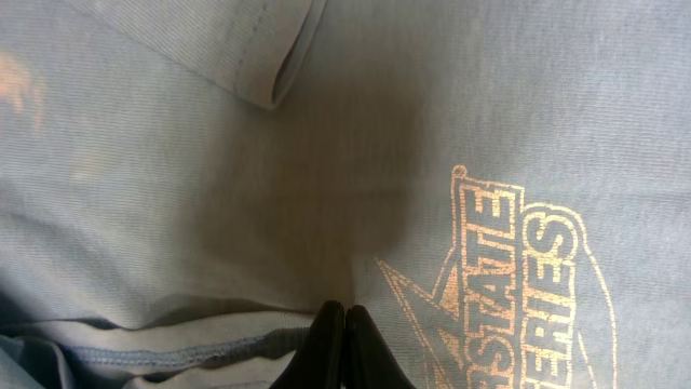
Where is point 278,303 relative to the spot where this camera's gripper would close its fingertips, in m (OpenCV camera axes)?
(-0.019, -0.003, 0.006)

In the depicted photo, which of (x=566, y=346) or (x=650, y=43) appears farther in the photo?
(x=566, y=346)

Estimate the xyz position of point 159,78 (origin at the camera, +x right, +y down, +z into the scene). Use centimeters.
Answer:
(-4.7, -2.9, 8.7)

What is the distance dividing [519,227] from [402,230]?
3.1 cm

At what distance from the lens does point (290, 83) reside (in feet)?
0.281

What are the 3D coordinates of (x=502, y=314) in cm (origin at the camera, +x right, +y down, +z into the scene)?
(4.4, 3.4, 9.9)

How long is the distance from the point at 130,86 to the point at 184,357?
80mm

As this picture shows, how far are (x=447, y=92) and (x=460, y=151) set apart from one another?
0.015 metres

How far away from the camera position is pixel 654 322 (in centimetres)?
9.6

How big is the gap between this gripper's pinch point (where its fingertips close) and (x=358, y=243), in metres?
0.021

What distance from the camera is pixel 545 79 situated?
0.081 m

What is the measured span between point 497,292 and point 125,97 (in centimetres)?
11.2

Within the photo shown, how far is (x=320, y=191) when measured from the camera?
0.303 ft

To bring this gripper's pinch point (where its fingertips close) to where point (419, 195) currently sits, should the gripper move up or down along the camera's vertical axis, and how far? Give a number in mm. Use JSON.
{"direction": "up", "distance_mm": 34}

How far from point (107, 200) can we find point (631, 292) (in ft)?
0.481

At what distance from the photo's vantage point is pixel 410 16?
7.9 centimetres

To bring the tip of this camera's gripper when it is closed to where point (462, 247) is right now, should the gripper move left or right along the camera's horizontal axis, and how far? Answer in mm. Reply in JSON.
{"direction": "right", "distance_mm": 32}

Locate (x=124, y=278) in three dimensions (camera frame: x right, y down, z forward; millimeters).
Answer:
(-66, 24, 103)

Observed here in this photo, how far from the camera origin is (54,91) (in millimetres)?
91

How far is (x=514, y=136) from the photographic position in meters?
0.085

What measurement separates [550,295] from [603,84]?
0.056 metres

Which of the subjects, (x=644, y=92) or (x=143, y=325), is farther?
(x=143, y=325)

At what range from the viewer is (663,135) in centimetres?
8.2

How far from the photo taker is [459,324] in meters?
0.101
